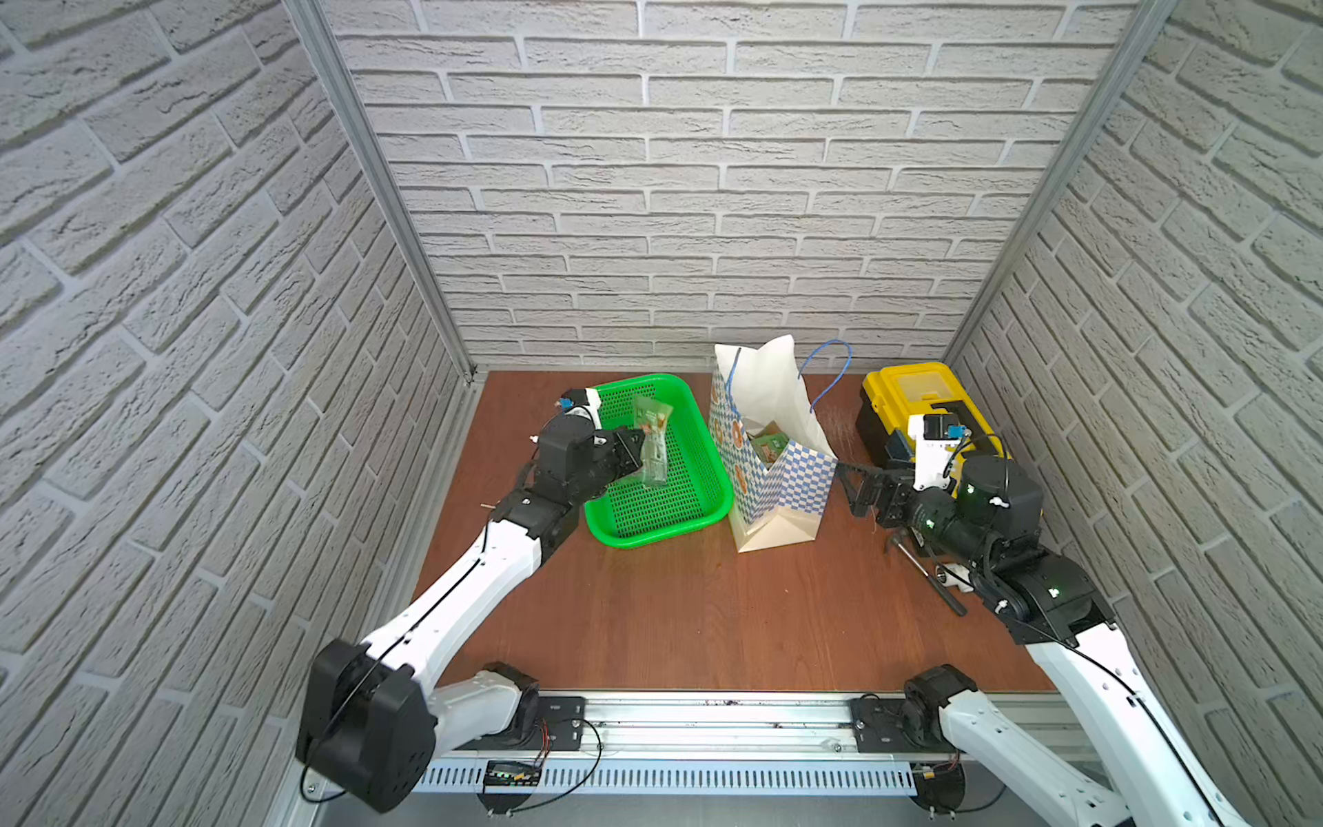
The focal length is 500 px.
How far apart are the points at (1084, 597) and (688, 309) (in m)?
0.87
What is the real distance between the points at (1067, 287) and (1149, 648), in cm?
57.8
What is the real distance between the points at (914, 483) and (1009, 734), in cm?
30.7
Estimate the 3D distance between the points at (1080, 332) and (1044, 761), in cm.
66.3
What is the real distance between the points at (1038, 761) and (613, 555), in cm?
64.8
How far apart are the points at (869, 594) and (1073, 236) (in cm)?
71.3
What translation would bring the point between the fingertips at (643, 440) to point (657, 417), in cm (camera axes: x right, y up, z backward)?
1.9, 3.7, -7.8
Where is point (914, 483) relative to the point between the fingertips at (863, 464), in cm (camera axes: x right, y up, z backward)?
2.1, -1.2, 10.4
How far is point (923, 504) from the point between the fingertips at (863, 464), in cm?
12.1
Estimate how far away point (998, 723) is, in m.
0.59
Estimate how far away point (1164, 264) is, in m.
0.69
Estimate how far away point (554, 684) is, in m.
0.80
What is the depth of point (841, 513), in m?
0.99
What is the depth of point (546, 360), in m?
1.24
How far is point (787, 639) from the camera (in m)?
0.84
